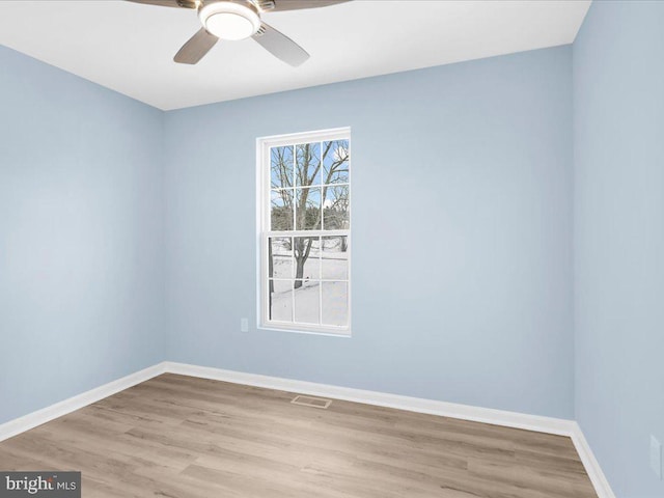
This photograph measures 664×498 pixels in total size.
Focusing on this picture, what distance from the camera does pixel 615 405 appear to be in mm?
1902

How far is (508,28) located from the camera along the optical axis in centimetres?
251

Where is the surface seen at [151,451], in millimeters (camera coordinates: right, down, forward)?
(-1194, 1346, 2506)

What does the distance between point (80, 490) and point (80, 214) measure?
7.04ft

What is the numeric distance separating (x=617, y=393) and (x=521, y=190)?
1.49m

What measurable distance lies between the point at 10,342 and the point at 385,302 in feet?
9.27

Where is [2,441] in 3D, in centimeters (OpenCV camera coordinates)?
(-228, 133, 261)

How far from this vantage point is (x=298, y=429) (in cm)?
282

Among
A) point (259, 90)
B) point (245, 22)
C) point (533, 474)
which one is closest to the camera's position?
point (245, 22)

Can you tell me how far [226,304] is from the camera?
12.6 feet

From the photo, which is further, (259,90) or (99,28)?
(259,90)

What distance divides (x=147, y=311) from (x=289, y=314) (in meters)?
1.51

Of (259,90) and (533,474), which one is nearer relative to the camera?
(533,474)

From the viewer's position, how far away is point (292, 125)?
356 centimetres

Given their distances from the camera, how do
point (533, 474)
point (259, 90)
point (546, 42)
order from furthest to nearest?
1. point (259, 90)
2. point (546, 42)
3. point (533, 474)

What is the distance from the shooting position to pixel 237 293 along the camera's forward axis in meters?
3.81

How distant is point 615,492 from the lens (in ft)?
6.22

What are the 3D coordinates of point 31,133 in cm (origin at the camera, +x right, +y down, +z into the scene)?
(-228, -88, 287)

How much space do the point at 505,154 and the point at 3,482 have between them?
3.87 metres

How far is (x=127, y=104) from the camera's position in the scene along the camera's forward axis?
370 cm

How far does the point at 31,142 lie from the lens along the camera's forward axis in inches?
113

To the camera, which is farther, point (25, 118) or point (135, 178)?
point (135, 178)

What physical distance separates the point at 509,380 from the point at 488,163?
5.43 ft
